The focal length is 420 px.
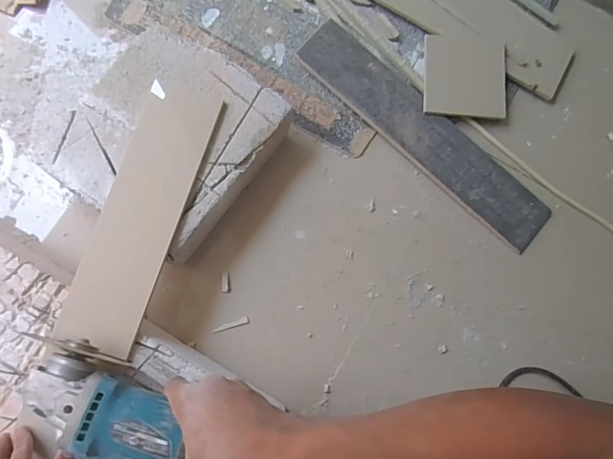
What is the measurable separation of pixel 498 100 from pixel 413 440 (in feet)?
1.39

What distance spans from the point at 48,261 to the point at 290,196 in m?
0.30

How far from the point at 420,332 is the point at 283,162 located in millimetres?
276

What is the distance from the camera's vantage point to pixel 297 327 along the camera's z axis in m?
0.52

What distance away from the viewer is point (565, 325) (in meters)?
0.53

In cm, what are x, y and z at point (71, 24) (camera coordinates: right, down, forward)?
(-30.8, -26.8, 54.6)

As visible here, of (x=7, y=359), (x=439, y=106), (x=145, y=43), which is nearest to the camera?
(x=7, y=359)

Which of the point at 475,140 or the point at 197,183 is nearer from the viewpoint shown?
the point at 197,183

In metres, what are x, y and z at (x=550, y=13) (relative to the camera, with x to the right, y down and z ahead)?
(0.329, -0.292, 0.562)

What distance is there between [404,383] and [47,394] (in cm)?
37.7

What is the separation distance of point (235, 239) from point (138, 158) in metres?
0.15

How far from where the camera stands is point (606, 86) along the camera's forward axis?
1.827ft

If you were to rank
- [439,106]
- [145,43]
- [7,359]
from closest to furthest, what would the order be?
[7,359] → [145,43] → [439,106]

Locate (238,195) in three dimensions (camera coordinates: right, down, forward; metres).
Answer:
(-0.087, -0.043, 0.531)

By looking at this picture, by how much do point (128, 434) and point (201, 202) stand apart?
23.1 centimetres

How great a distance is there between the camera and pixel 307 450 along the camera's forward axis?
0.30 metres

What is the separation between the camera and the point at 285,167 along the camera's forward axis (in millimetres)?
536

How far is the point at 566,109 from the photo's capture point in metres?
0.55

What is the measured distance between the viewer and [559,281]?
20.75 inches

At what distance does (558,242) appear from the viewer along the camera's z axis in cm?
52.6

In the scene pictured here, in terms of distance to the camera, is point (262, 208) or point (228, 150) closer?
point (228, 150)

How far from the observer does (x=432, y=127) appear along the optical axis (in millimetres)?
538
